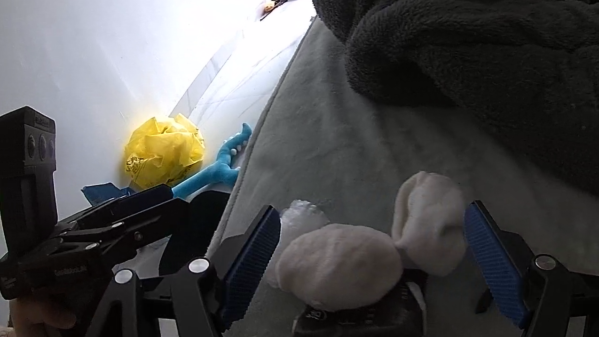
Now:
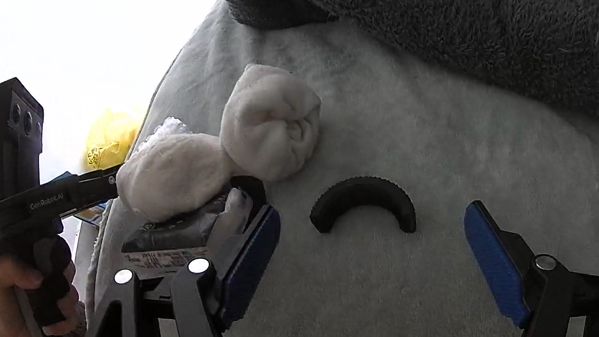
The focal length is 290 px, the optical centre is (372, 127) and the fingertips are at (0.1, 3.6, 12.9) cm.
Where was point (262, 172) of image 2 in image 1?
[440, 271]
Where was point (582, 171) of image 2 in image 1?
out of view
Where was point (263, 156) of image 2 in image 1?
[447, 260]
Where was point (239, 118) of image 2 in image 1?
[437, 232]
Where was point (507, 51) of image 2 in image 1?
out of view
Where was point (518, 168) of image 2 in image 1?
out of view
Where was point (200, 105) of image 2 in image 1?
[329, 180]
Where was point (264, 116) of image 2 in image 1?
[453, 230]
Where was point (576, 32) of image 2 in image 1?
out of view
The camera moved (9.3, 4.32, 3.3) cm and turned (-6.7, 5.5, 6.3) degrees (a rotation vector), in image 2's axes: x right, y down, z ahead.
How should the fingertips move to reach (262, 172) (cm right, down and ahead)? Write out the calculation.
In image 1: (440, 271)
Lens distortion: too large to triangulate
Estimated depth ≈ 14.3 cm
Right of the camera ≈ -5.8 cm
Down from the camera ≈ 2.3 cm
Offset = (right, down, depth) - fingertips = (-5.8, 2.3, 14.3) - (0.1, 3.6, 12.9) = (-5.9, -1.3, 1.4) cm
Would closing now pinch that exact spot? no
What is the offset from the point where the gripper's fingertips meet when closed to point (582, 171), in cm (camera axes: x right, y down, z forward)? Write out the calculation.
In image 1: out of view, so can't triangulate
Estimated depth ≈ 13.9 cm
Right of the camera ≈ 12.7 cm
Down from the camera ≈ 2.6 cm
Offset = (right, down, depth) - fingertips = (12.7, 2.6, 13.9) - (0.1, 3.6, 12.9) = (12.6, -1.0, 1.0) cm
Would closing now pinch that exact spot? no
